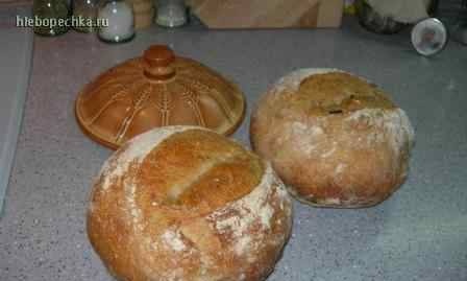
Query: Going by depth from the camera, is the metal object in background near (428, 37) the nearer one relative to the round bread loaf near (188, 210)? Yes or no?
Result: No
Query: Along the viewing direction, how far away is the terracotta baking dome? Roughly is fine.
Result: 37 inches
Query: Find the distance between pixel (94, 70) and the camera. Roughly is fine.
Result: 45 inches
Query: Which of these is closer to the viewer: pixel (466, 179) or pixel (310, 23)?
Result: Pixel (466, 179)
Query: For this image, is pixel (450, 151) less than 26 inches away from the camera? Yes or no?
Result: No
